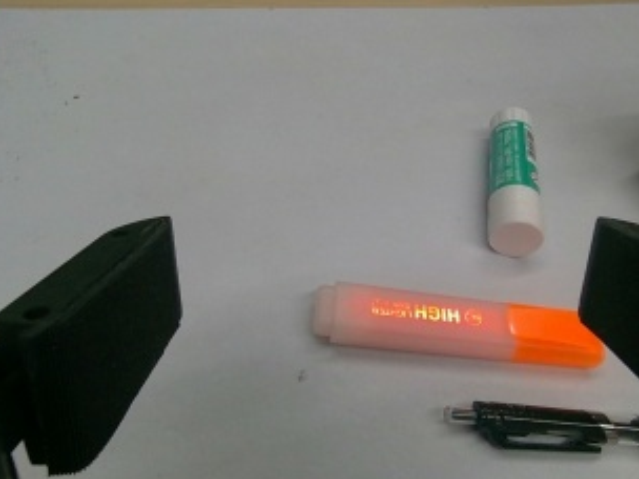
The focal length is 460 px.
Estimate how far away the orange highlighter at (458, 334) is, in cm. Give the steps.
Real span ≈ 2.3 cm
Edges: (456, 355), (462, 298)
Span in pixels = √((462 − 456)² + (355 − 298)²) = 57 px
Depth = focal length × real span ÷ span in pixels = 460 × 2.3 ÷ 57 = 18.6 cm
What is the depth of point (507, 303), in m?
0.20
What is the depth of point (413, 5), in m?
0.43
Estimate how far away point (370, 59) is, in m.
0.32
